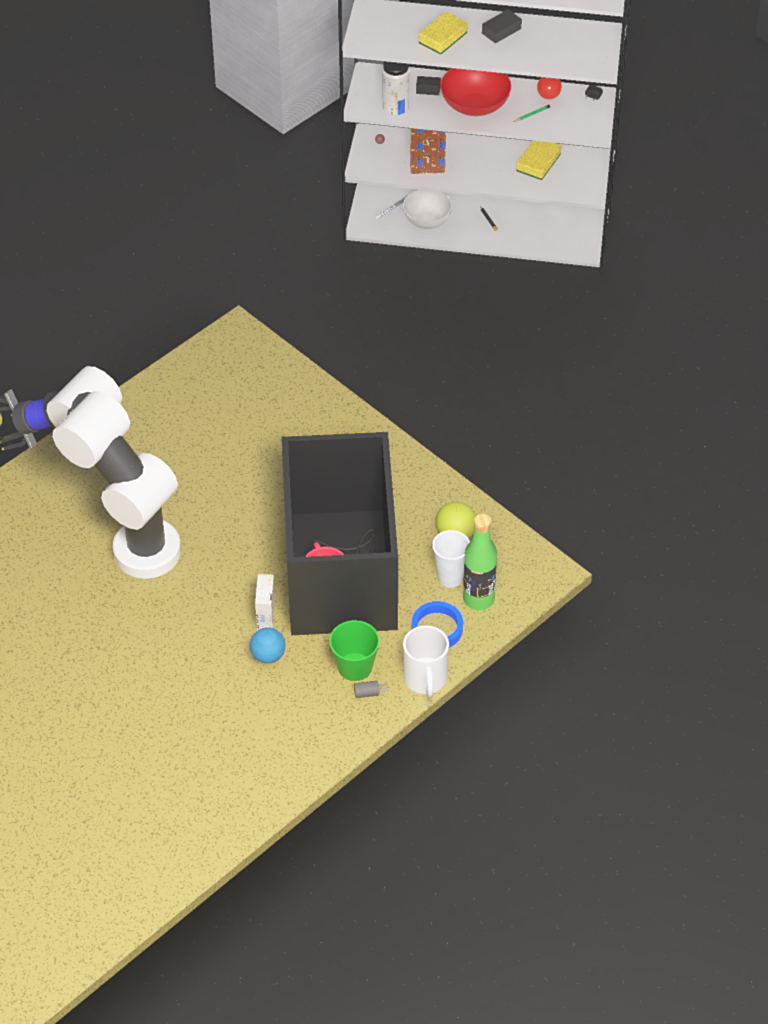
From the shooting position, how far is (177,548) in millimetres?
4567

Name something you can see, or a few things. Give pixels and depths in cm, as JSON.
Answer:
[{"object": "mug", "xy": [425, 660], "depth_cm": 443.5}, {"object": "ball", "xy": [267, 645], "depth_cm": 438.8}]

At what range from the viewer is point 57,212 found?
6.196 m

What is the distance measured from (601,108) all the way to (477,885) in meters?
1.992

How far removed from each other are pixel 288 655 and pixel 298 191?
2.105 meters

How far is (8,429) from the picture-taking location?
5726 mm

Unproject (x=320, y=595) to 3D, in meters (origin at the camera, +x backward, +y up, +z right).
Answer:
(-4.387, -0.152, -0.116)

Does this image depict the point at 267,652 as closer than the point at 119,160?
Yes

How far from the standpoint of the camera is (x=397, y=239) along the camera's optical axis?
611.7cm

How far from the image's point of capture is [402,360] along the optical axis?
5.865 metres

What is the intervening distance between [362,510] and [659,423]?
129.7 cm

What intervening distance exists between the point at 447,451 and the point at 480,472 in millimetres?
100

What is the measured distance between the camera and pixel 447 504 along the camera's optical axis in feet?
15.061

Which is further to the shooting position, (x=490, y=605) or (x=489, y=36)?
(x=489, y=36)

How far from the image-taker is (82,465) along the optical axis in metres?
4.404

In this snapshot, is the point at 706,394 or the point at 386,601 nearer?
the point at 386,601

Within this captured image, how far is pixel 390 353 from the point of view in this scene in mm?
5879

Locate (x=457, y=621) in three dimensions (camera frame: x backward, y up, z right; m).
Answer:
(-4.476, -0.204, 0.137)
